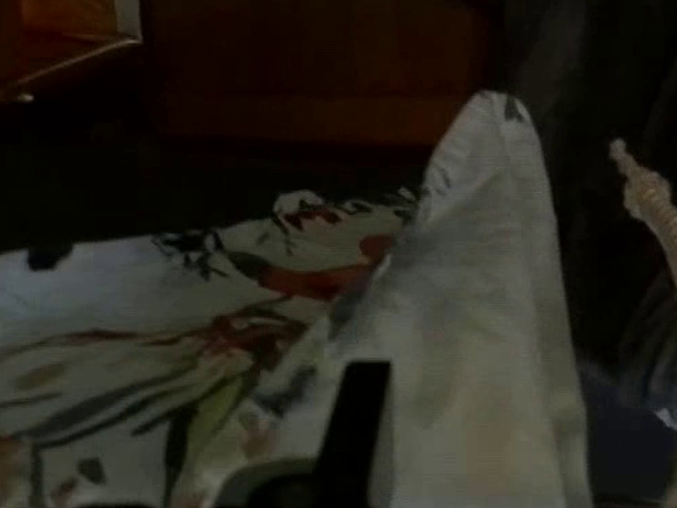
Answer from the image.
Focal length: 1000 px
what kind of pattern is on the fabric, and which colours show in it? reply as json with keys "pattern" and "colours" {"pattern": "floral or leafy print", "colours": ["red", "green", "black"]}
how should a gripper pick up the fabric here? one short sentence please pinch the raised folded peak gently and lift slowly so the rest can follow without snagging.
what is distance of pixel (483,473) to the camera
Measure in centimeters. 25.1 cm.
Let me know the depth of the floral cloth at (138,370). Measure in centimeters. 31.9 cm.
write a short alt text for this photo a dim close-up of a pale printed fabric with one part folded up to a peak, in front of a dark brown background.
How far does pixel (18,369) lie from the point of view of this shot in centimeters? 32.3 cm.
